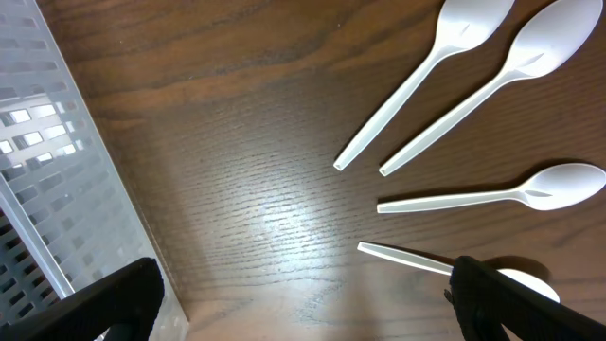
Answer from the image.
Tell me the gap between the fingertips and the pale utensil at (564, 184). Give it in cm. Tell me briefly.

Around 23.6 cm, I'd say.

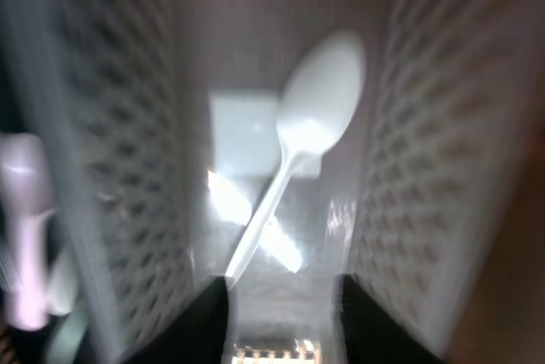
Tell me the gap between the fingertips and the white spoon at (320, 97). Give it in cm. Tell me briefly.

Around 11.2 cm, I'd say.

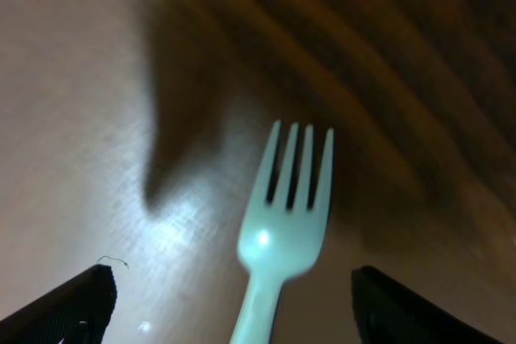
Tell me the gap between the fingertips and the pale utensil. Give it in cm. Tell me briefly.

Around 2.4 cm, I'd say.

